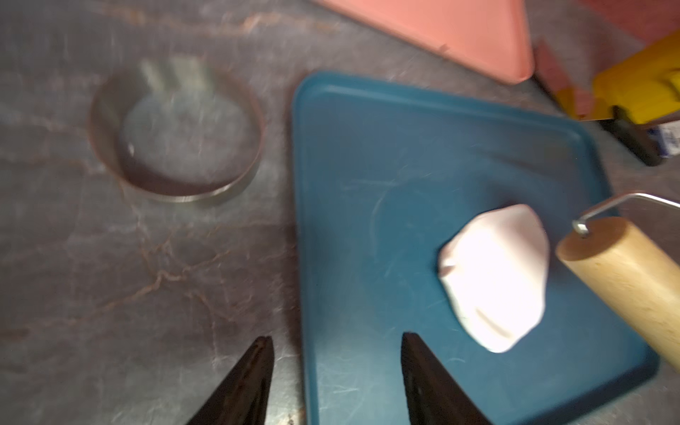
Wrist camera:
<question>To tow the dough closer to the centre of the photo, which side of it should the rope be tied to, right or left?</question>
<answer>Left</answer>
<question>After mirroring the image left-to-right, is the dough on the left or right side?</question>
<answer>Left</answer>
